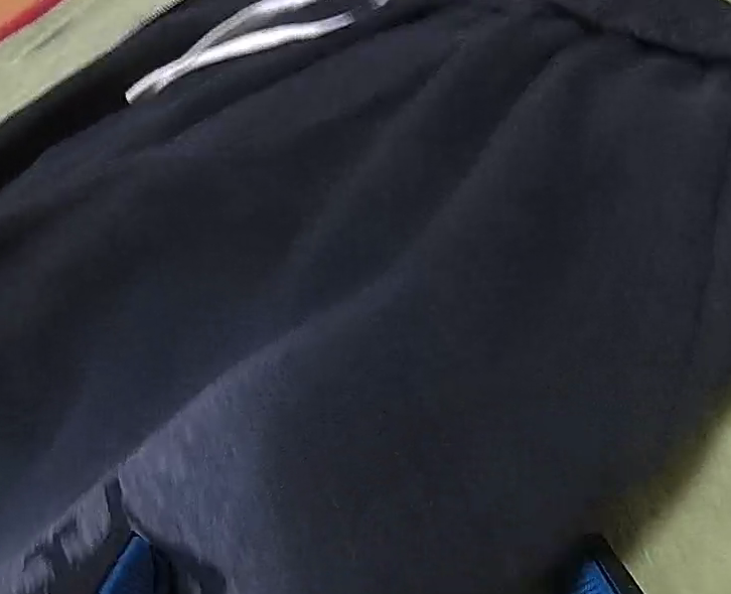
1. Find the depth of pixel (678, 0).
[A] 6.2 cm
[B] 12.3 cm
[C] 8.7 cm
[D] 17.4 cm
D
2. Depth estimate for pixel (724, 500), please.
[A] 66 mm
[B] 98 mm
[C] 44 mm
B
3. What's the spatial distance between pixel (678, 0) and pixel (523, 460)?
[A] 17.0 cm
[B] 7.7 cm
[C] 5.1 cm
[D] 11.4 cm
A
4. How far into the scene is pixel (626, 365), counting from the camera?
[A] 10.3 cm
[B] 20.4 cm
A
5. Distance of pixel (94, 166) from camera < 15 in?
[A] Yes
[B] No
A
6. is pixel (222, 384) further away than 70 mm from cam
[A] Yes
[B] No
A
